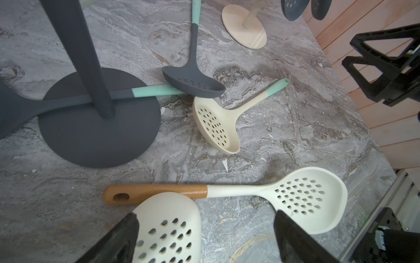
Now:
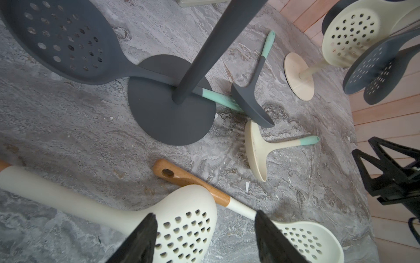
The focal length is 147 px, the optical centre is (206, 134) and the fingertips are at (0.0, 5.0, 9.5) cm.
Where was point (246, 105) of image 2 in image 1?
[182, 84]
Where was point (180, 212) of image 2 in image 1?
[141, 234]
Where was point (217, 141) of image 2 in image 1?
[173, 135]
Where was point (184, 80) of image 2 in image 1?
[91, 92]
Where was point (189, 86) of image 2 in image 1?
[100, 96]
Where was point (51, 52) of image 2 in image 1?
out of view
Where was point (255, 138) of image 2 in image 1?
[215, 112]
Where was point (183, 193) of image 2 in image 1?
[141, 211]
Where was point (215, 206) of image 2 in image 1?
[193, 203]
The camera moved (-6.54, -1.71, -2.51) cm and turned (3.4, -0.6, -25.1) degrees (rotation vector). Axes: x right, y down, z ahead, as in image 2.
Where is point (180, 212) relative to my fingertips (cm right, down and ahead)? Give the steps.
Match in image 1: (141, 234)
Lens distortion: small
With the camera's turn undone = (141, 234) rotated by (-3.4, 0.6, 25.1) degrees = (101, 208)
Parallax in x = 101 - 180 = -79 px
Pixels from centre = 101 - 206 = -105 px
Depth = (focal length * move right - pixels from centre * move ahead) / parallax = (147 * (-6.54) - (-105) * (-2.51)) / (-79) = (-961.38 - 263.55) / (-79) = -1224.93 / (-79) = 15.5 cm
Right of the camera ~ -2.7 cm
Down from the camera ~ 7.6 cm
Offset = (right, down, depth) - fingertips = (-2.7, 7.6, 15.5) - (0.0, 5.0, 9.5) = (-2.7, 2.6, 6.0) cm
Between the fingers? no
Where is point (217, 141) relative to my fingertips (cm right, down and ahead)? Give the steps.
Match in image 1: (173, 135)
Lens distortion: small
With the camera's turn undone = (173, 135) rotated by (-3.4, 0.6, 25.1) degrees = (175, 130)
Parallax in x = 175 - 217 = -42 px
Pixels from centre = 175 - 206 = -31 px
Depth = (focal length * move right - pixels from centre * move ahead) / parallax = (147 * (-6.54) - (-31) * (-2.51)) / (-42) = (-961.38 - 77.81) / (-42) = -1039.19 / (-42) = 24.7 cm
Right of the camera = (x - centre x) * depth / focal length = (217 - 206) * 24.7 / 147 = 1.8 cm
Down from the camera = (y - centre y) * depth / focal length = (141 - 134) * 24.7 / 147 = 1.2 cm
Offset = (right, down, depth) - fingertips = (1.8, 1.2, 24.7) - (0.0, 5.0, 9.5) = (1.8, -3.8, 15.2) cm
Between the fingers? no
